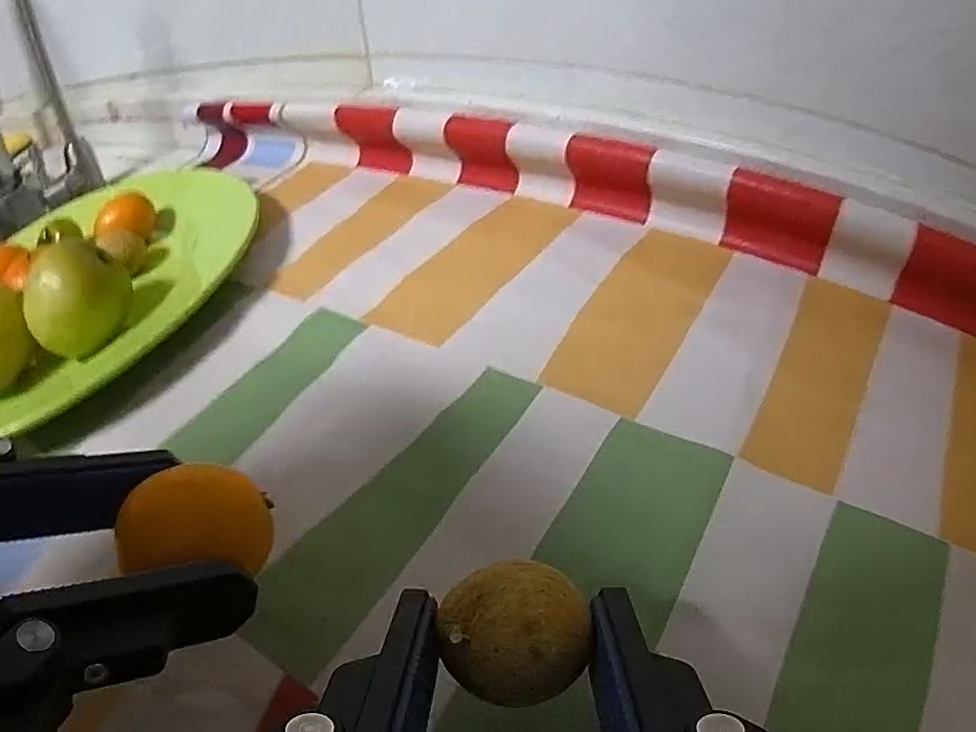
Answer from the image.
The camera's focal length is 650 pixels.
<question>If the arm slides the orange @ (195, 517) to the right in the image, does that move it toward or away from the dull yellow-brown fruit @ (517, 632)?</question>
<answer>toward</answer>
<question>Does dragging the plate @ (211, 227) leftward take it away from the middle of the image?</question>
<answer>yes</answer>
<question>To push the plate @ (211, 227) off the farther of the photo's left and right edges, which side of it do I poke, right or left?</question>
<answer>left</answer>
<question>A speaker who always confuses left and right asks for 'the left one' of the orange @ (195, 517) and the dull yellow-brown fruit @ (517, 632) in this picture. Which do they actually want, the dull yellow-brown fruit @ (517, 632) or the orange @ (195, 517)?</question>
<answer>the dull yellow-brown fruit</answer>
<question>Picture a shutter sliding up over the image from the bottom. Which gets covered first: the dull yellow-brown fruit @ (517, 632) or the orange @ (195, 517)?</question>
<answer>the dull yellow-brown fruit</answer>
